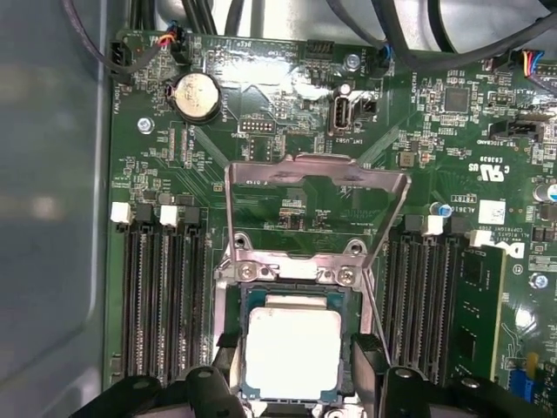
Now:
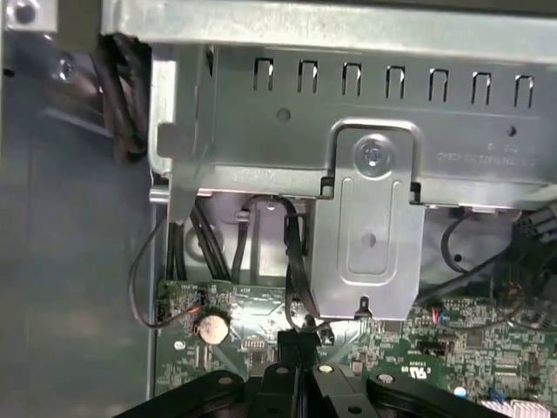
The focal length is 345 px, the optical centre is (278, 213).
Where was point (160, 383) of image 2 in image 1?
[116, 186]
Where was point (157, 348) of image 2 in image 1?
[113, 133]
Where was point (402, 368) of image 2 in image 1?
[470, 166]
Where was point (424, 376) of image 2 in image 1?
[500, 178]
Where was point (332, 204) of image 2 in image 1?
out of view
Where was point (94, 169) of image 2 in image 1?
out of view
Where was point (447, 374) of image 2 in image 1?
[533, 176]
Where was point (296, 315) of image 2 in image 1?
[318, 84]
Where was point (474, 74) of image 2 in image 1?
out of view
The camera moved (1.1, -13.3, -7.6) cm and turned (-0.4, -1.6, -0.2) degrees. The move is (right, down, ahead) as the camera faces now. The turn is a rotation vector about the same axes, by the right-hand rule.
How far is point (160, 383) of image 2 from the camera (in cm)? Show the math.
Same point in image 1: (116, 186)
Lens distortion: small
With the camera's turn undone = (116, 186) rotated by (0.4, 1.6, 0.2) degrees = (128, 183)
Parallax in y = 183 − 383 = -200 px
Pixels from centre = 183 − 213 = -30 px
Depth = (focal length × move down − pixels from centre × move ahead) ÷ parallax = (345 × (-13.3) − (-30) × (-7.6)) ÷ (-200) = (-4588.5 − 228) ÷ (-200) = -4816.5 ÷ (-200) = 24.1 cm
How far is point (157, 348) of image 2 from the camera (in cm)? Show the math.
Same point in image 1: (113, 133)
Lens distortion: small
With the camera's turn undone = (113, 133) rotated by (0.4, 1.6, 0.2) degrees = (125, 131)
Parallax in y = 131 − 348 = -217 px
Pixels from centre = 131 − 213 = -82 px
Depth = (focal length × move down − pixels from centre × move ahead) ÷ parallax = (345 × (-13.3) − (-82) × (-7.6)) ÷ (-217) = (-4588.5 − 623.2) ÷ (-217) = -5211.7 ÷ (-217) = 24.0 cm
